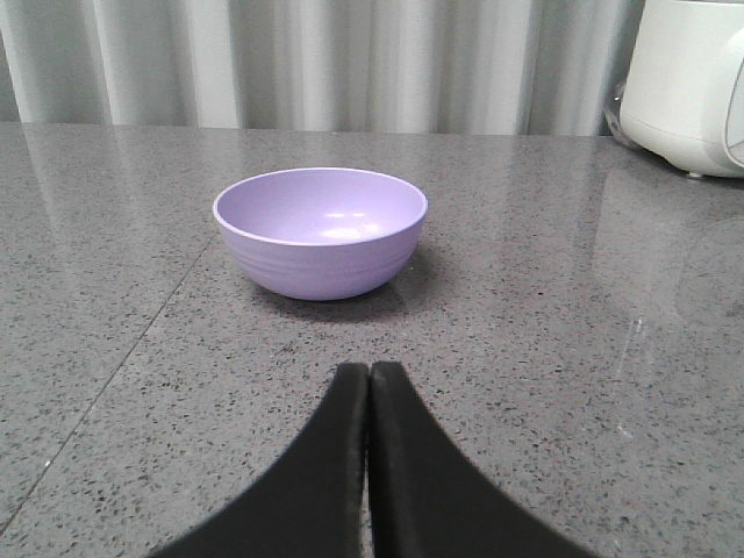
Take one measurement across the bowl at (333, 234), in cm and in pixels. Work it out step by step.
Real size ≈ 11.4 cm
Endpoints: (222, 234), (419, 234)
Size in pixels = 419 - 222 = 197 px
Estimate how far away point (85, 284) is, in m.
0.386
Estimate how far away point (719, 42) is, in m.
0.521
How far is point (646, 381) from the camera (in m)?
0.301
